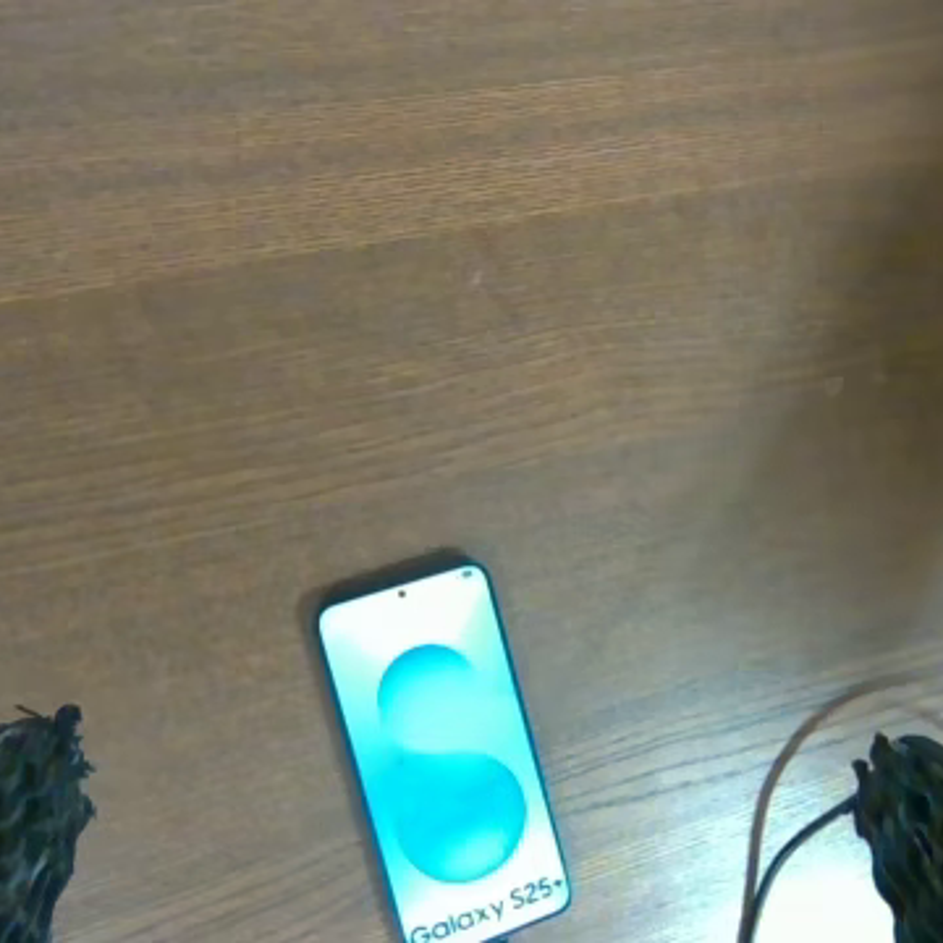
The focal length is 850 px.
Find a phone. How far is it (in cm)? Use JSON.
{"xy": [420, 669], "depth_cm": 35.1}
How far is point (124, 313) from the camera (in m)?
0.334
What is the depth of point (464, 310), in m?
0.369
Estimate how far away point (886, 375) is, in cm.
42.3
